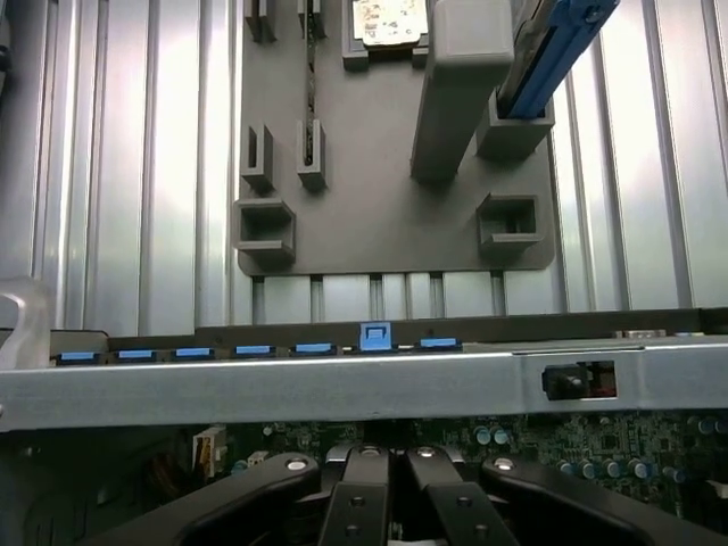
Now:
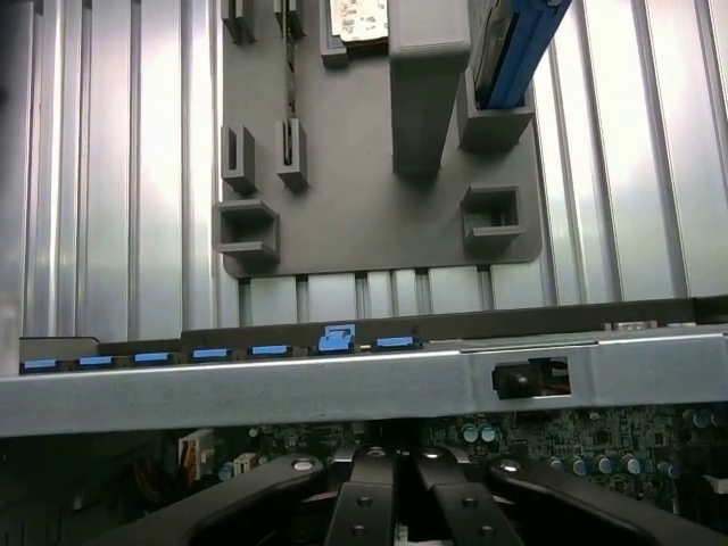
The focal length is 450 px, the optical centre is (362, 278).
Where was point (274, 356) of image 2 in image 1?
[320, 354]
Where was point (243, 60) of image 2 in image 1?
[263, 59]
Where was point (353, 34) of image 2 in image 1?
[375, 38]
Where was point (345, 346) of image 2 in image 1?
[388, 346]
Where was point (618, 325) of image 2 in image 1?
[629, 333]
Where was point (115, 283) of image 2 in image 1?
[125, 277]
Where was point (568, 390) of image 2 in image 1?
[613, 393]
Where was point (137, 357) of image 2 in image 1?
[177, 352]
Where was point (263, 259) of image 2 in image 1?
[279, 258]
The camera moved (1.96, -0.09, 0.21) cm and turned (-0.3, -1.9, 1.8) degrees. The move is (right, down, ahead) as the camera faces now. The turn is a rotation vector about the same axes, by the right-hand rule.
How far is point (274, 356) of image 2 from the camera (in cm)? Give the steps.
In image 1: (320, 354)
Lens distortion: small
Without the rotation = (320, 354) rotated by (0.3, 1.9, -1.8) degrees = (337, 352)
Shift in x = 337 - 274 = 63 px
Pixels from centre = 337 - 362 = -25 px
Depth = (focal length × move right - pixels from centre × move ahead) / shift = (450 × 1.96 - (-25) × 0.21) / 63 = (882 - (-5.25)) / 63 = 887.25 / 63 = 14.1 cm
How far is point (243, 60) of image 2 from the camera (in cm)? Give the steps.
In image 1: (263, 59)
Lens distortion: small
Without the rotation = (263, 59) rotated by (0.3, 1.9, -1.8) degrees = (271, 61)
Shift in x = 271 - 243 = 28 px
Pixels from centre = 271 - 362 = -91 px
Depth = (focal length × move right - pixels from centre × move ahead) / shift = (450 × 1.96 - (-91) × 0.21) / 28 = (882 - (-19.11)) / 28 = 901.11 / 28 = 32.2 cm
